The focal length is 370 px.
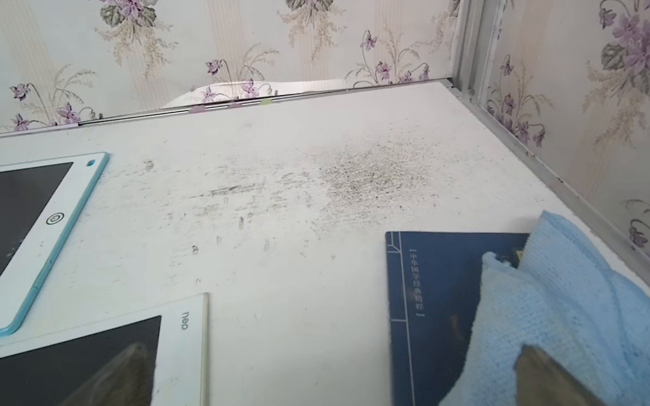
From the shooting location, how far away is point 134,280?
0.27 meters

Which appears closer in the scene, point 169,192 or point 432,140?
point 169,192

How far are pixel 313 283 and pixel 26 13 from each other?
473mm

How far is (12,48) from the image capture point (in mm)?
438

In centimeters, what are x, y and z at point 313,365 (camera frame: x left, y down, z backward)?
(0.7, 8.4, -22.0)

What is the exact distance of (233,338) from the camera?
0.765 ft

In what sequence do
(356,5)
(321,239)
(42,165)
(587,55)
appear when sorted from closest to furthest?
(321,239) → (587,55) → (42,165) → (356,5)

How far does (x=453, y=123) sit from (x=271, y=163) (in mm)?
213

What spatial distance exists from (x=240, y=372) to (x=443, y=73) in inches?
19.31

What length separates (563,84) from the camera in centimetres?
36.0

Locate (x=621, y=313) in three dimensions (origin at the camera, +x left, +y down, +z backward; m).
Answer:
(-0.154, 0.052, -0.198)

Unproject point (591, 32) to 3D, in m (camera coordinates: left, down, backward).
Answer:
(-0.243, -0.146, -0.319)

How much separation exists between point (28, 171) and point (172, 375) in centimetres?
28.2

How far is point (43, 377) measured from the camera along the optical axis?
21.8 centimetres

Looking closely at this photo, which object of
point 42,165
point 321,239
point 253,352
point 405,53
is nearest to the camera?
point 253,352

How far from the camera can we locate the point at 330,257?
0.904 ft

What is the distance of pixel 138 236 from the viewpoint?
29.8 centimetres

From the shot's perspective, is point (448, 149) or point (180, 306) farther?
point (448, 149)

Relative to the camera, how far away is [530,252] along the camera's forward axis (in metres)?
0.22

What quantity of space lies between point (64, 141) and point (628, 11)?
56.3 cm

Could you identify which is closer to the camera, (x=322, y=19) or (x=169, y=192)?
(x=169, y=192)

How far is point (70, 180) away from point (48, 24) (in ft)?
0.76

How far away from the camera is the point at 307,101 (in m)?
0.46
